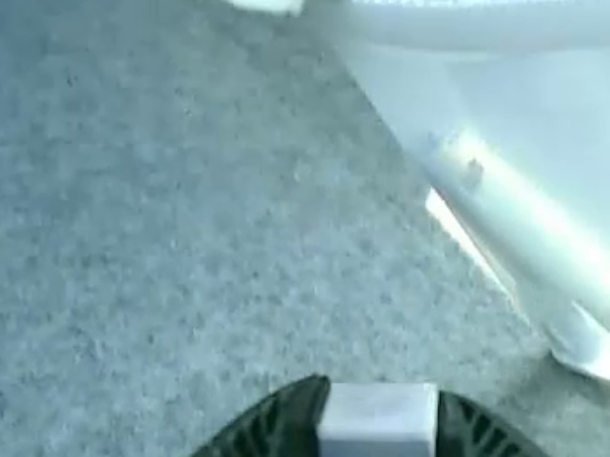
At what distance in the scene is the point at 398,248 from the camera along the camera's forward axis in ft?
1.201

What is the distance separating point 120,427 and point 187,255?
0.092 meters

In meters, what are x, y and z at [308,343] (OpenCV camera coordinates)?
(0.001, 0.047, 0.327)

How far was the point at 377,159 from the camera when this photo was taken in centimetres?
41.9

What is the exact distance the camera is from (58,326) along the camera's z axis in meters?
0.345

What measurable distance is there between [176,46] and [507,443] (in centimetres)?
44.9

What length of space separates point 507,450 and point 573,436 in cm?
19.4

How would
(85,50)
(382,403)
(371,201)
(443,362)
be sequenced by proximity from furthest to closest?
(85,50) → (371,201) → (443,362) → (382,403)

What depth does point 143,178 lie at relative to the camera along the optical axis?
1.368 feet

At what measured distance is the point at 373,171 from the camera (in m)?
0.411

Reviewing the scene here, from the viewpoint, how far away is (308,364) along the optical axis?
31.9 cm

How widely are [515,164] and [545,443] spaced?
122mm

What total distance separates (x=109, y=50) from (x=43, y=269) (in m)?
0.196

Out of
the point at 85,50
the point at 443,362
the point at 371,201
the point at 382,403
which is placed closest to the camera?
the point at 382,403

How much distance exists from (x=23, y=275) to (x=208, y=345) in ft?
0.314

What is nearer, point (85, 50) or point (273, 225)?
point (273, 225)

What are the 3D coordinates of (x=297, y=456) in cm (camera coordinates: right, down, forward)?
(-0.1, 3.3, 11.7)

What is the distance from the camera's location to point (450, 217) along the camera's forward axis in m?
0.380

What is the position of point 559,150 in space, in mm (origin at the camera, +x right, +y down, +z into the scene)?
(68, -21, 207)

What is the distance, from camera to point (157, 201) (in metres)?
0.402

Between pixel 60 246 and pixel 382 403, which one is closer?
pixel 382 403

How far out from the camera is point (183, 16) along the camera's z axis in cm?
55.0

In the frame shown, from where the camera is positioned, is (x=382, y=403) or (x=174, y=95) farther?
(x=174, y=95)
